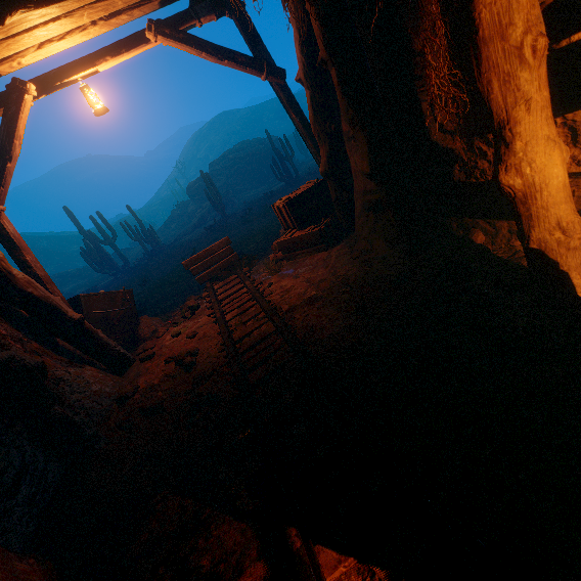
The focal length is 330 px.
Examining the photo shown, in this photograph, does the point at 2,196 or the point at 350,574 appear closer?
the point at 350,574

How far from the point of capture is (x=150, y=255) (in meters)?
23.8

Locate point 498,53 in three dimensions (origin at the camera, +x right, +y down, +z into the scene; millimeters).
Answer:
(1228, -1399, 1843)

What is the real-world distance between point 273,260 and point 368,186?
8.54 feet

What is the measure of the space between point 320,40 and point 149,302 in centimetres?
1042

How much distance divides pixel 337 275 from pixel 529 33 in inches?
137

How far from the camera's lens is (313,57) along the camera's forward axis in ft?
13.5

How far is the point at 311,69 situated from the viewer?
13.8ft

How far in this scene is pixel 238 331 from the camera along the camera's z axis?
4.86m

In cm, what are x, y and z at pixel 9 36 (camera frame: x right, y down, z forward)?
(-341, -310, 405)

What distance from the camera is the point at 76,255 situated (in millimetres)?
48845

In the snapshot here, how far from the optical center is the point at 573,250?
2.27 meters

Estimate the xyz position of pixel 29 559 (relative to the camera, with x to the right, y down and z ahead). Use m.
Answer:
(-1.50, 1.54, 1.99)

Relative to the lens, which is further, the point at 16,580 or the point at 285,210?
the point at 285,210

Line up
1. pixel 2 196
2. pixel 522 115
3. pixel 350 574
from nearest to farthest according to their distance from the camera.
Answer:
pixel 350 574 → pixel 522 115 → pixel 2 196

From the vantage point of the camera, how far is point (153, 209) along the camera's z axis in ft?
233

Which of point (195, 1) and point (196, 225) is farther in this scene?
point (196, 225)

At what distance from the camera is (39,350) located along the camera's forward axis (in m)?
4.27

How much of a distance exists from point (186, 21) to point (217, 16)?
0.50 metres

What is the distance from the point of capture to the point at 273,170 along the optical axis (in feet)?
73.0

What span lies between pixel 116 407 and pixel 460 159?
16.9 feet

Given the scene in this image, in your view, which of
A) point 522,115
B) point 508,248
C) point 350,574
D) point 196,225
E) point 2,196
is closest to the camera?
point 350,574

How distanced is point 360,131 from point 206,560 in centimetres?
414
